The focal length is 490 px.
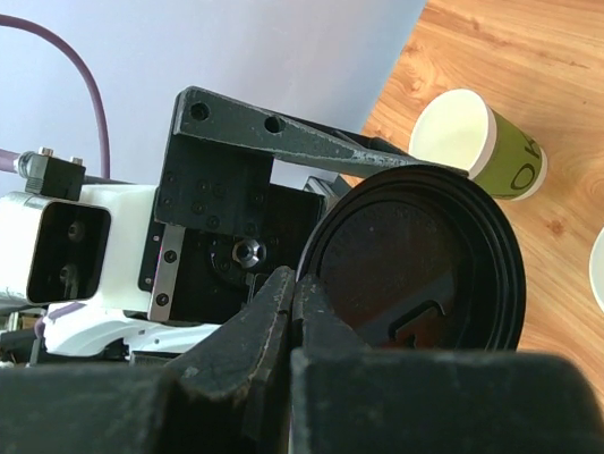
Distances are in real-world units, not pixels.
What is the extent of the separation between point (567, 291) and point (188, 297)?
336 mm

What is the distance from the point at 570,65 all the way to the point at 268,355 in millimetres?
485

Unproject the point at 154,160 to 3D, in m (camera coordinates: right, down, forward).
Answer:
(-0.211, -0.096, 0.704)

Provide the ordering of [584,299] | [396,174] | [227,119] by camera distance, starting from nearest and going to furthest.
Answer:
[396,174] < [227,119] < [584,299]

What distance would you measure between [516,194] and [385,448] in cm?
46.2

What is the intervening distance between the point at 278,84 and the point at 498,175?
0.389 m

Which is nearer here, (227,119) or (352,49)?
(227,119)

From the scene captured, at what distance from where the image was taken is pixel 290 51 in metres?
0.683

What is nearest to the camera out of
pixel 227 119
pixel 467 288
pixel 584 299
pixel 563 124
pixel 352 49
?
pixel 467 288

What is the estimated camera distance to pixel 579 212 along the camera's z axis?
417 millimetres

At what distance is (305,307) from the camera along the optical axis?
0.108m

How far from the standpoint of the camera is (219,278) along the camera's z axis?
0.238 metres

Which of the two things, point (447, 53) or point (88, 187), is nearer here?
point (88, 187)

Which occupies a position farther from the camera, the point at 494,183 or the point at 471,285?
the point at 494,183

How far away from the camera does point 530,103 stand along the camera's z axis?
0.480 m

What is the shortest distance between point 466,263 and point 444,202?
0.027 m

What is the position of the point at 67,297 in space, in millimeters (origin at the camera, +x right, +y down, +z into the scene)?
(-99, 30, 207)

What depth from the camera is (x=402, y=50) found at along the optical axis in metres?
0.673

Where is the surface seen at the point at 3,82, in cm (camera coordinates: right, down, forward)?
(-35.9, -17.4, 58.9)

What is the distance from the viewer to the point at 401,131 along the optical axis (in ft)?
2.095

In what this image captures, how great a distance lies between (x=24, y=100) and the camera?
608 mm

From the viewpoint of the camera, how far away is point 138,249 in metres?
0.223

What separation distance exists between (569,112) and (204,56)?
450 mm
